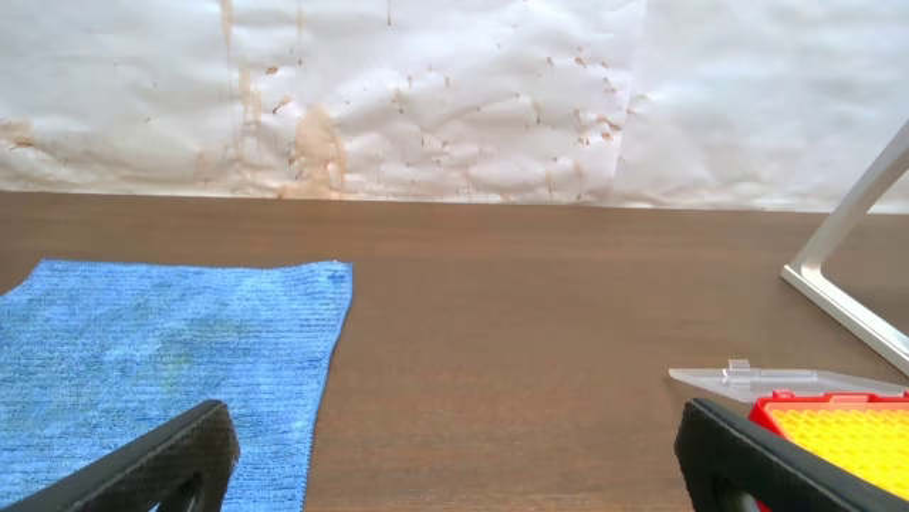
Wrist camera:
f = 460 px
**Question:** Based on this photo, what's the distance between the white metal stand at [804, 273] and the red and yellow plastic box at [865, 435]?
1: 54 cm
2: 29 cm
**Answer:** 2

